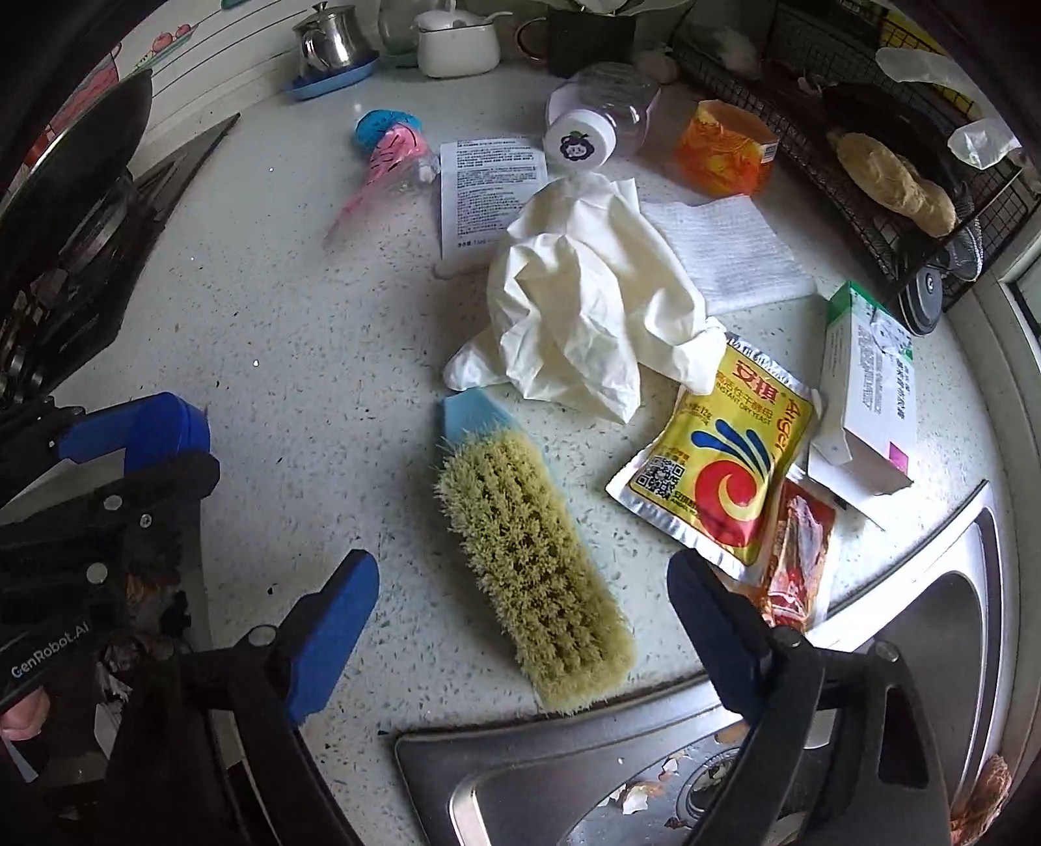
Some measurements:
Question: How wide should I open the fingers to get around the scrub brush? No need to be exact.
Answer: The scrub brush: about 0.03 metres.

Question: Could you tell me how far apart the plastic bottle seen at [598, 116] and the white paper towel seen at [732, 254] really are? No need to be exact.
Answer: Somewhere around 0.11 metres.

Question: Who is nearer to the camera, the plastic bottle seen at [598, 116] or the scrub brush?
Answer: Going with the scrub brush.

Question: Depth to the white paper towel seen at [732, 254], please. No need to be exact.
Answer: I'd say 0.18 metres.

